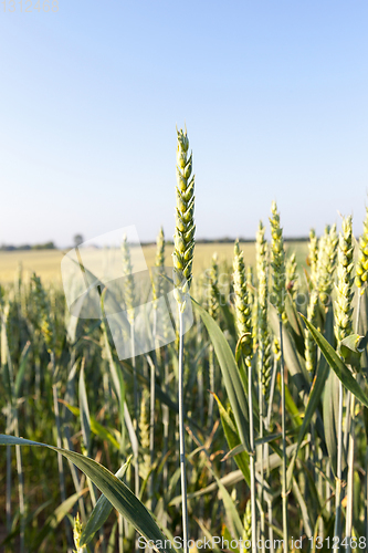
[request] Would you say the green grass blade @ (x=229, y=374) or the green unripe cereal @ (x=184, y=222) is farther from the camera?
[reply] The green grass blade.
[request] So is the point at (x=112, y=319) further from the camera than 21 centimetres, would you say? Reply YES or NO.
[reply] YES.
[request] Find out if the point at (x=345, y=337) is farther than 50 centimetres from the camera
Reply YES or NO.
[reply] NO.
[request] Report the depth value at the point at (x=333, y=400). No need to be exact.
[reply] 30 centimetres.
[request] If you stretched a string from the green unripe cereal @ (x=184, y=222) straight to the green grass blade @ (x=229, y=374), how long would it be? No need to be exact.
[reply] 12 centimetres.
